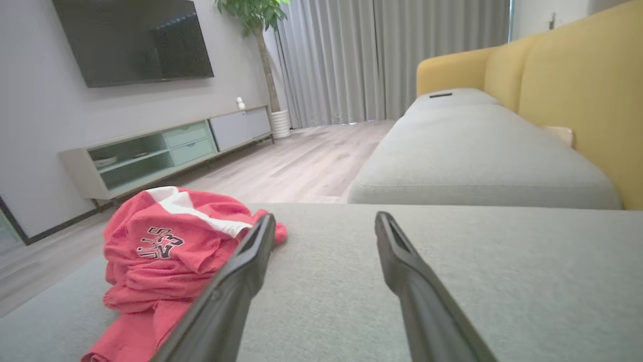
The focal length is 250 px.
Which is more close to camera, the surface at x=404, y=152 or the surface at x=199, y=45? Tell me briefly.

It's the surface at x=404, y=152.

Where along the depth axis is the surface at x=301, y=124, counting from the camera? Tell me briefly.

That's 4.09 m.

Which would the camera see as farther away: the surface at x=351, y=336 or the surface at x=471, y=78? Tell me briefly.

Probably the surface at x=471, y=78.

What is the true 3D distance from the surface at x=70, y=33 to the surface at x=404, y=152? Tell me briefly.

Roughly 2.29 m in a straight line.

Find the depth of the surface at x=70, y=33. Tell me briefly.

1.53 m or so.

